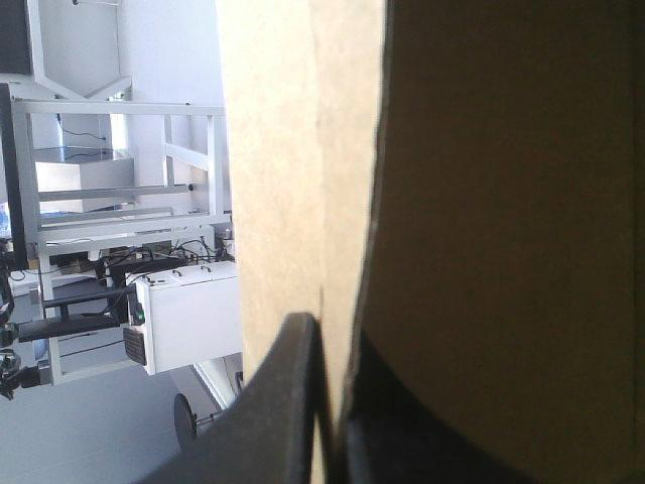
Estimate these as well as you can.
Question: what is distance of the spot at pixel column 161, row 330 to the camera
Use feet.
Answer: 11.0 feet

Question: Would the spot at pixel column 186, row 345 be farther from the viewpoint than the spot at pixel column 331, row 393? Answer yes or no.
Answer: yes

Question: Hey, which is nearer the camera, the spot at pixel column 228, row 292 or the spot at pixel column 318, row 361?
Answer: the spot at pixel column 318, row 361

